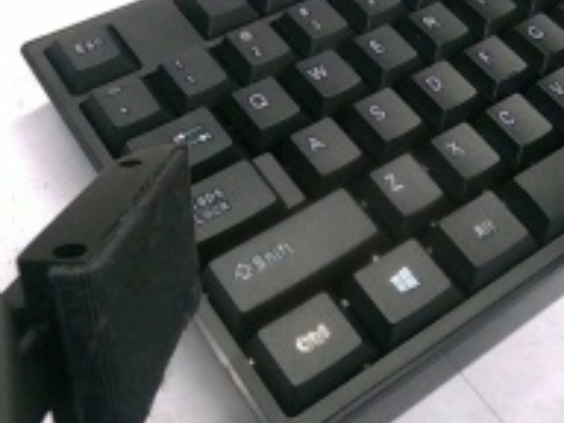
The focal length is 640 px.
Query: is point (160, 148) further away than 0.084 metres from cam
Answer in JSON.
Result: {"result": true}
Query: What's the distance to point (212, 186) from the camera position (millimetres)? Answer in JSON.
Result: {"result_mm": 147}
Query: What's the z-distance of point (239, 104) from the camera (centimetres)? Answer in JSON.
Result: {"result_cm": 16}
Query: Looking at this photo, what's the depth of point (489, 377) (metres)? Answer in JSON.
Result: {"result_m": 0.14}
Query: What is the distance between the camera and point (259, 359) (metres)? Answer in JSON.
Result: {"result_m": 0.13}
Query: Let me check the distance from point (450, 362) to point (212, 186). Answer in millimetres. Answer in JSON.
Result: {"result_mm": 68}
